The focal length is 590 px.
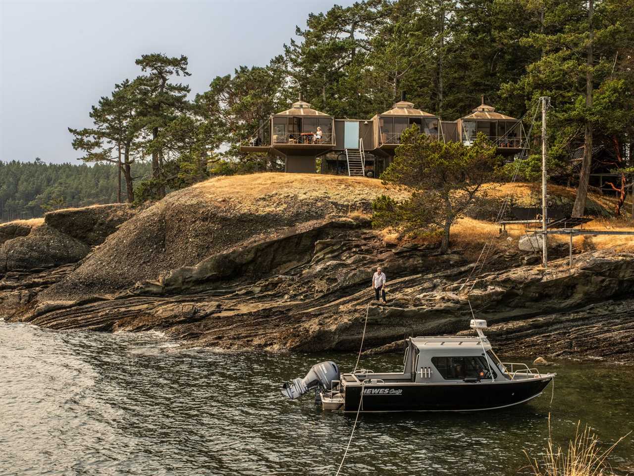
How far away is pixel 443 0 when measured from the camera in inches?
2776

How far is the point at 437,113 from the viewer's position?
68.4 metres

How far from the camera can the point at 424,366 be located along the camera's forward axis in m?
24.2

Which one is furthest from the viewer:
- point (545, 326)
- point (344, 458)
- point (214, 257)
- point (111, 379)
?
point (214, 257)

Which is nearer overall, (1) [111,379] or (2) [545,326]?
(1) [111,379]

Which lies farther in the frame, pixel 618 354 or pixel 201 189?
pixel 201 189

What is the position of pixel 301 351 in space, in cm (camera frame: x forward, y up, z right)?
(3419, -660, -88)

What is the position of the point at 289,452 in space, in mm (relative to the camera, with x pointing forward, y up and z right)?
(19812, -7235, -945)

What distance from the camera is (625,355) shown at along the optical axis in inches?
1256

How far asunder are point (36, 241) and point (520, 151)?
1963 inches

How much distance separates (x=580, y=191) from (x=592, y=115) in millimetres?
6592

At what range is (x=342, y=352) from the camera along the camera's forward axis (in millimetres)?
34062

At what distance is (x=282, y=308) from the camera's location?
38.8 m

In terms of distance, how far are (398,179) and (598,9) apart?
75.0ft

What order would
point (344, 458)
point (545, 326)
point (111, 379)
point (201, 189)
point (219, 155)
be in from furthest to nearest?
point (219, 155) > point (201, 189) > point (545, 326) > point (111, 379) > point (344, 458)

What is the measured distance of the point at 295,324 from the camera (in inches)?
1454

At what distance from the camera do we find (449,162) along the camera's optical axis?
41094 millimetres

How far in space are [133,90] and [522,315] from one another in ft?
178

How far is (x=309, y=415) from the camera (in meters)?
23.8

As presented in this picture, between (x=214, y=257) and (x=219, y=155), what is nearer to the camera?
(x=214, y=257)

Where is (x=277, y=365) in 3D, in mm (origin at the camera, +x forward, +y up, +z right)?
(31047, -6724, -2110)

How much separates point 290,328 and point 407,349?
11.8 m

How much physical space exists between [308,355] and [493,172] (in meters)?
19.2
